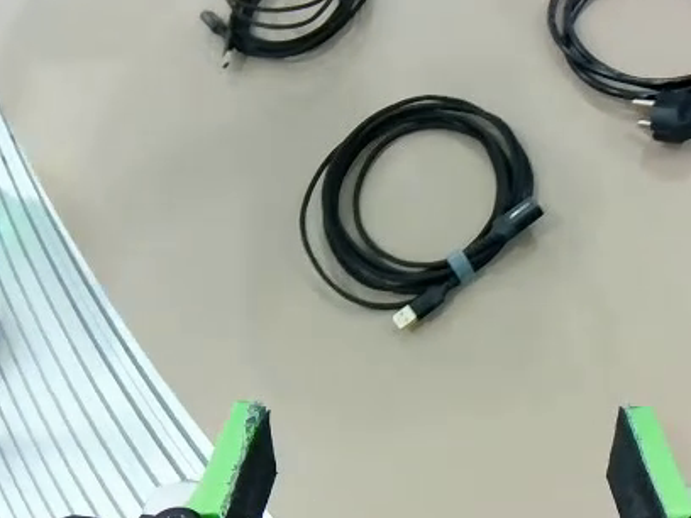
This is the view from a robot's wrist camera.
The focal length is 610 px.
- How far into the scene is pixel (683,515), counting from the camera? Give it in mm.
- 86mm.
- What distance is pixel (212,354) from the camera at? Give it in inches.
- 17.4in.
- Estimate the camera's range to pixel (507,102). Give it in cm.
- 43.5cm.
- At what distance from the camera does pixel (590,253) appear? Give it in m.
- 0.376m.
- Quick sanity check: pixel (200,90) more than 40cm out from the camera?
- Yep.
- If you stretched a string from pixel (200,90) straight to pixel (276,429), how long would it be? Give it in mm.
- 315mm.
